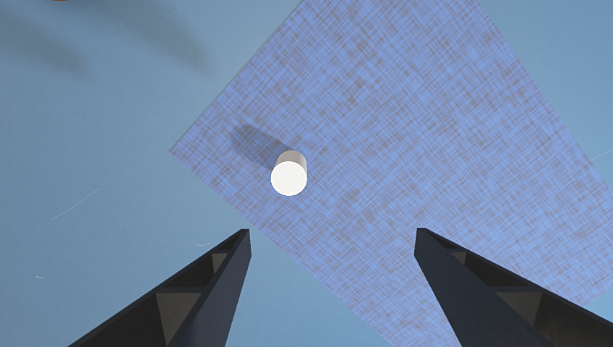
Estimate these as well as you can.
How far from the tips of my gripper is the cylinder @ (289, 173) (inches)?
Something like 3.8 in.
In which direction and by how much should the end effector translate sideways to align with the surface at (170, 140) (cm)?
From here, 14.3 cm to the left.
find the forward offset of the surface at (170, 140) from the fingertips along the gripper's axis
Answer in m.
Still 0.137 m.
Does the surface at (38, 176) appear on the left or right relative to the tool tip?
For the surface at (38, 176), it's left.
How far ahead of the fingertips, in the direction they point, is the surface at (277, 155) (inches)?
About 5.4 in along the axis.
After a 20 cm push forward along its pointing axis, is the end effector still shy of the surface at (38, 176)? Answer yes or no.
No.
